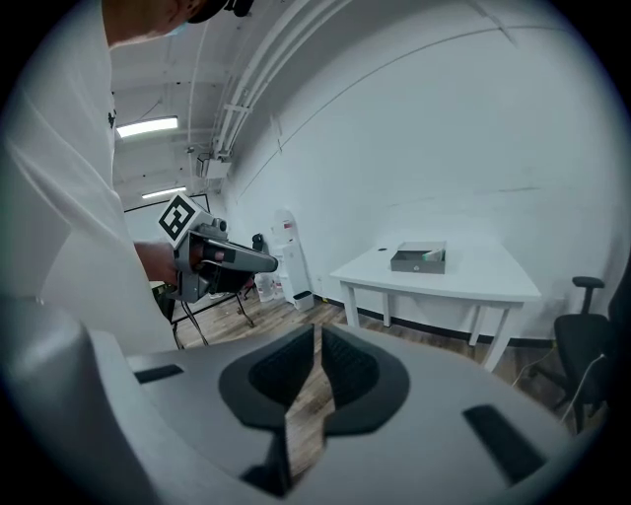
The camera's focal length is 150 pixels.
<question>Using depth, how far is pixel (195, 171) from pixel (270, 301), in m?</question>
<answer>Roughly 3.05 meters.</answer>
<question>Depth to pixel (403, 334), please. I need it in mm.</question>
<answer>Roughly 1025 millimeters.</answer>
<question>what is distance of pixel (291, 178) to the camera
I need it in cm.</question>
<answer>Roughly 154 centimeters.</answer>
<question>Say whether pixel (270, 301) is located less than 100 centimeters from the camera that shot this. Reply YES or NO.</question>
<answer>NO.</answer>
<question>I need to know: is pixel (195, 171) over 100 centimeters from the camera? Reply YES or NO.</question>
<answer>YES.</answer>
